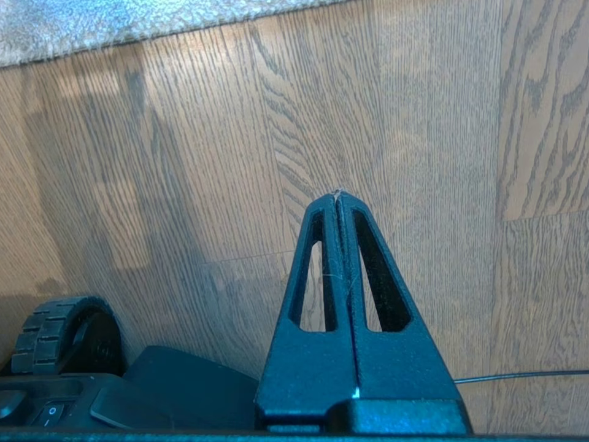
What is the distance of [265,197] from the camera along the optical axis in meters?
0.480

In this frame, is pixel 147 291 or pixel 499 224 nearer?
pixel 499 224

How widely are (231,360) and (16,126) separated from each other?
0.408m

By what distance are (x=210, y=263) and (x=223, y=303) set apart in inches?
2.54

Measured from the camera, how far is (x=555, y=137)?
431mm

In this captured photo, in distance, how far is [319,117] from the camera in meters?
0.437

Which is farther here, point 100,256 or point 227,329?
point 227,329

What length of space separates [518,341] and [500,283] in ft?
0.343

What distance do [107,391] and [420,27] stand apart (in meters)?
0.462

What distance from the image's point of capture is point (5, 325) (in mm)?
582

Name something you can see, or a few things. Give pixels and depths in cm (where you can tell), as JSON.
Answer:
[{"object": "grey strip", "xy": [94, 30], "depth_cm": 40.4}, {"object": "thin cable", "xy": [574, 372]}]

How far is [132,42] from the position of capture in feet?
1.358

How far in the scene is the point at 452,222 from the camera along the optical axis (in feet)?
1.565

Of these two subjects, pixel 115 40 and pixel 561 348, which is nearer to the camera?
pixel 115 40

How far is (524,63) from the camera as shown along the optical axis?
0.403 meters

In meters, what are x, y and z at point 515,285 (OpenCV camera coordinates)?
(0.290, 0.085, 0.507)

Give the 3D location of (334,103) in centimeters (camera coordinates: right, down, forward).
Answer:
(4.3, -12.8, 43.0)

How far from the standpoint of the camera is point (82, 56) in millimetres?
425
